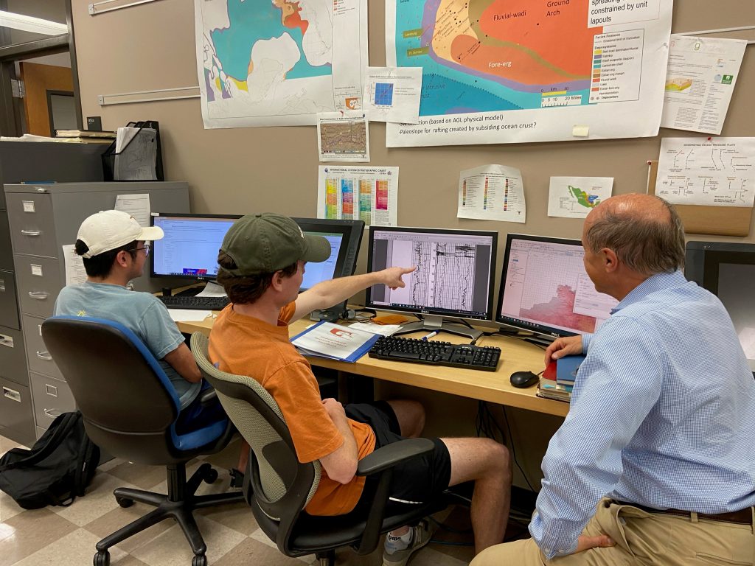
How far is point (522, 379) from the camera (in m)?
1.595
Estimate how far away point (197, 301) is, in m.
2.477
